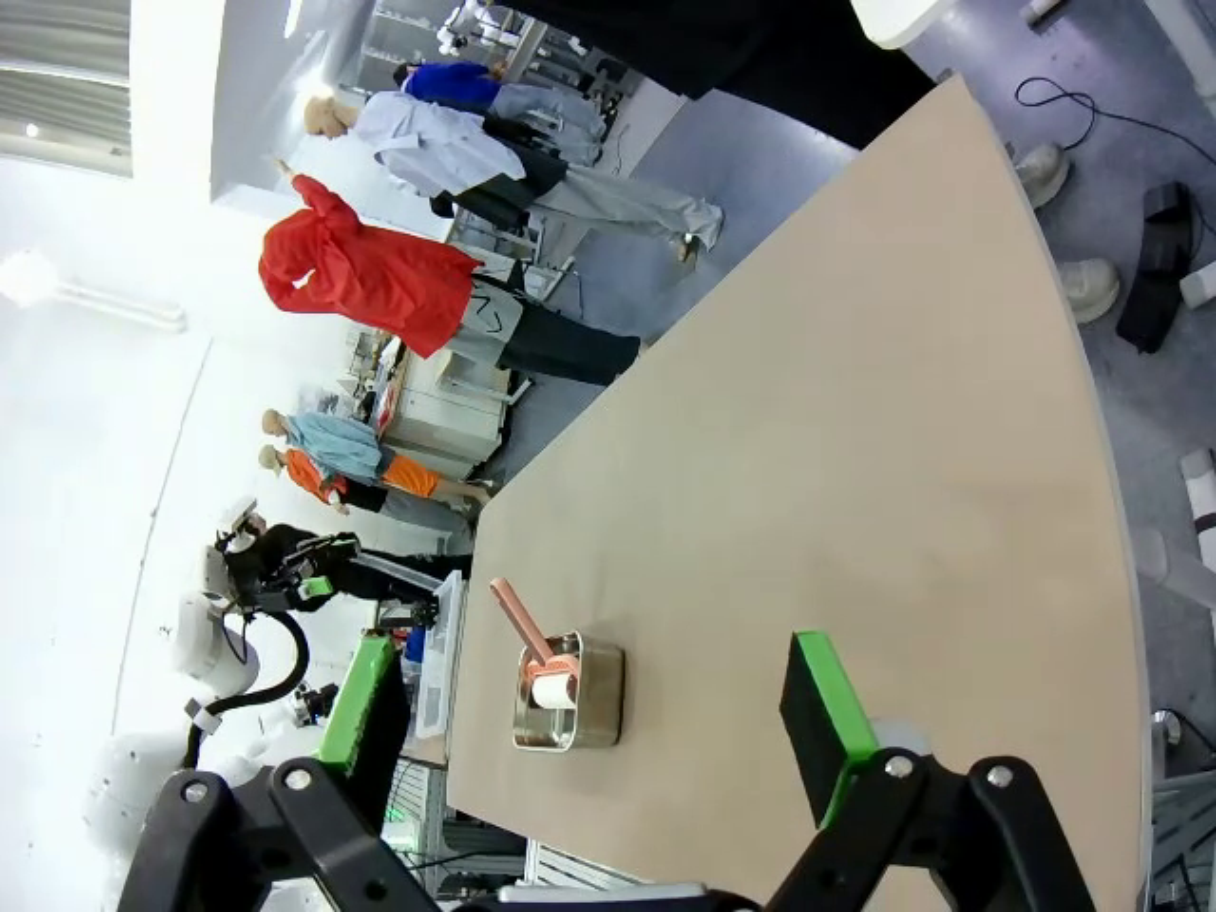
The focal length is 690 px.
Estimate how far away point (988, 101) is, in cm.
139.0
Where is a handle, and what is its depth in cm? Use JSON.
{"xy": [500, 588], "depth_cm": 74.7}
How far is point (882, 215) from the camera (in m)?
0.497
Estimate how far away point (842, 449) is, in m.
0.488
